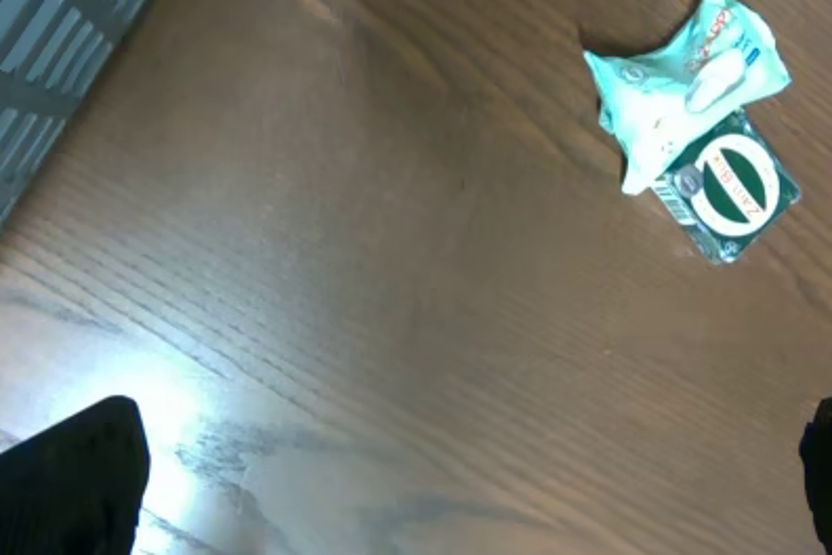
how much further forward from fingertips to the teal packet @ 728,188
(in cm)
27 cm

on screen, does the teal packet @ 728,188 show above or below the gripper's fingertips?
Above

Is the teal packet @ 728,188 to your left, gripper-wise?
No

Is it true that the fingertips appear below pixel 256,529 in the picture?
No

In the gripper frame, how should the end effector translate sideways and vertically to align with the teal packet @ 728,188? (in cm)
Right: 14 cm, down: 9 cm

